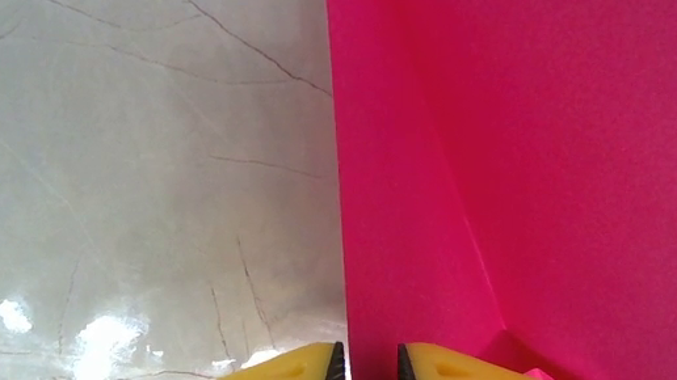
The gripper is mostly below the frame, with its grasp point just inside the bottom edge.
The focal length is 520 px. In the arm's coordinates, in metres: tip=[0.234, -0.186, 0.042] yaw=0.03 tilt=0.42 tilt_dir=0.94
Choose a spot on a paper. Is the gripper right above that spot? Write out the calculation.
Paper: at (564, 84)
Going straight down, the gripper lands at: (367, 363)
Error right in the image ≈ 0.042 m
Error up in the image ≈ 0.052 m
Image right, in the arm's axes = (cos(yaw), sin(yaw)) = (cos(0.03), sin(0.03)) = (1.000, 0.030)
Image up, in the arm's axes = (-sin(yaw), cos(yaw)) = (-0.030, 1.000)
Move = error right · image right + error up · image up = 0.042 · (1.000, 0.030) + 0.052 · (-0.030, 1.000) = (0.040, 0.053) m
Target = tip + move = (0.234, -0.186) + (0.040, 0.053) = (0.274, -0.133) m
Distance to move = √(0.040² + 0.053²) = 0.066 m
Lined up (within 0.02 m)? 0.066 ≥ 0.02, so no
